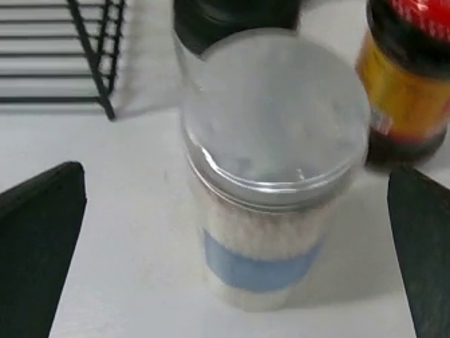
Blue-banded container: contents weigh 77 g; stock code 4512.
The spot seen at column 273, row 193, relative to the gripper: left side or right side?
right
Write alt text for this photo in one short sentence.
A lidded container stands between gripper fingers on a white surface, near a jar and a wire rack.
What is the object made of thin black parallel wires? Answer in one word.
Rack
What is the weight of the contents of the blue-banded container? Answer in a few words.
77 g
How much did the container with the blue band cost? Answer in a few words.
Can't tell from the photo.
